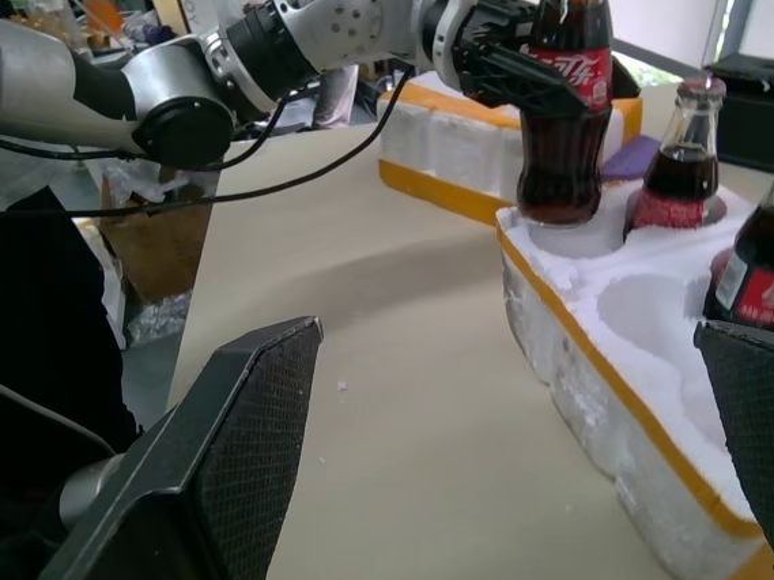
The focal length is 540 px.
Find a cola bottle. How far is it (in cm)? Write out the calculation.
Position in the image: (675, 196)
Edge pixels: (675, 227), (676, 100)
Size in the image = sqrt((676 - 675)^2 + (227 - 100)^2) = 127 px
Physical size: about 8.2 cm
Distance = focal length * physical size / size in the image = 540 * 8.2 / 127 = 34.9 cm
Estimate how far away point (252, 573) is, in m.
0.068
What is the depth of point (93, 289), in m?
0.799
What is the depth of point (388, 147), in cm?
62.1
